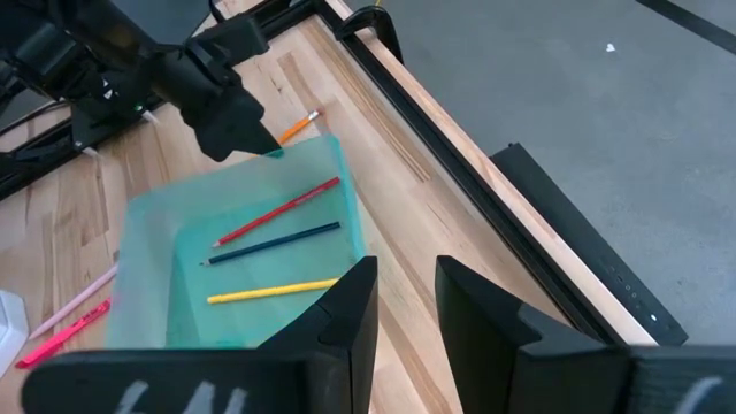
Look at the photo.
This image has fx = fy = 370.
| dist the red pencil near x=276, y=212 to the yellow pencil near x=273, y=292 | 9.8 centimeters |
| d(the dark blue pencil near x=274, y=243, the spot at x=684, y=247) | 124.1 centimeters |
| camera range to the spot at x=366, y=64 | 51.3 centimeters |
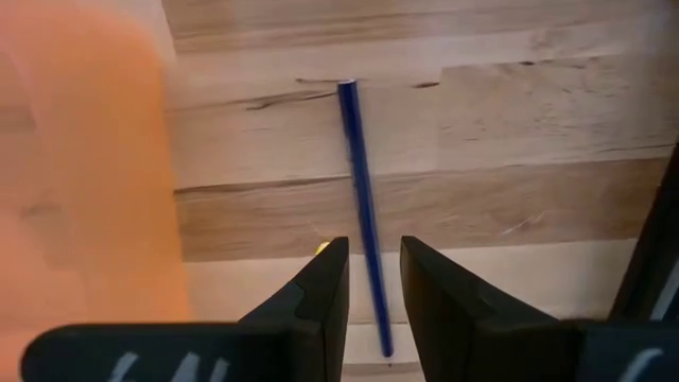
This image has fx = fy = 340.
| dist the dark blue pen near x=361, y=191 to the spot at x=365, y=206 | 0.8 centimeters |
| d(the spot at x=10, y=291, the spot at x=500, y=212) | 26.9 centimeters |
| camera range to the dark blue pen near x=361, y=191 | 15.8 centimeters |
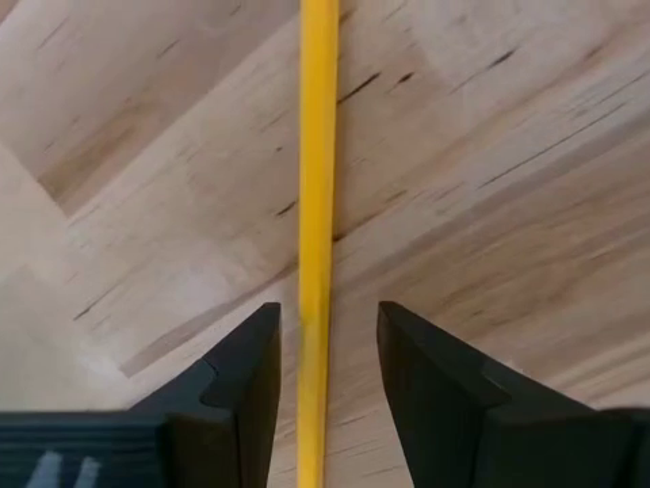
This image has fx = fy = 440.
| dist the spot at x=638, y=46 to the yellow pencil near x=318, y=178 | 6.8 centimeters |
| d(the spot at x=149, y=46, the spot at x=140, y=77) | 0.8 centimeters |
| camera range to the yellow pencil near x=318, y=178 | 10.1 centimeters |
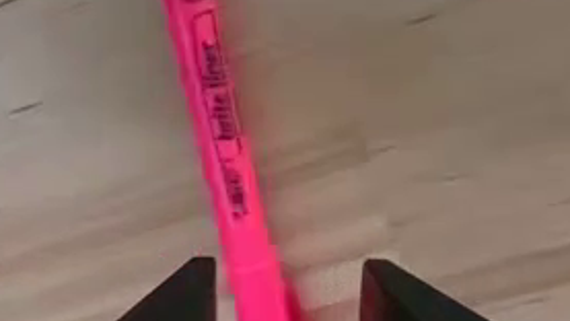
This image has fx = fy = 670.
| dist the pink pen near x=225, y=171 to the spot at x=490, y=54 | 5.5 centimeters |
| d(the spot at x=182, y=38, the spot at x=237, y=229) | 3.8 centimeters |
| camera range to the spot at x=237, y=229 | 13.0 centimeters |
